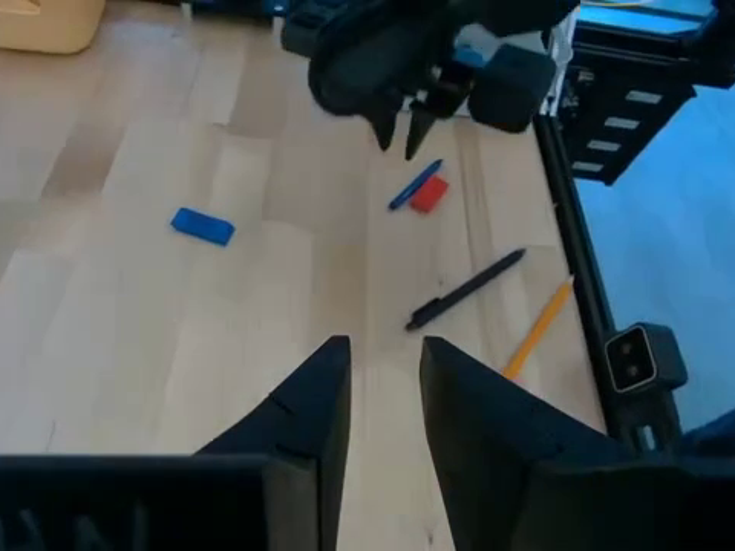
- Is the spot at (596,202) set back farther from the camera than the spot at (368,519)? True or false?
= True.
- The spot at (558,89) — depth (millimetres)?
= 572
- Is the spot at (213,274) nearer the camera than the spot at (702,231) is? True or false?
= True.
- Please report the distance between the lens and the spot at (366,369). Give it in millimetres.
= 377
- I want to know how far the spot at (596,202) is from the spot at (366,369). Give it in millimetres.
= 1552
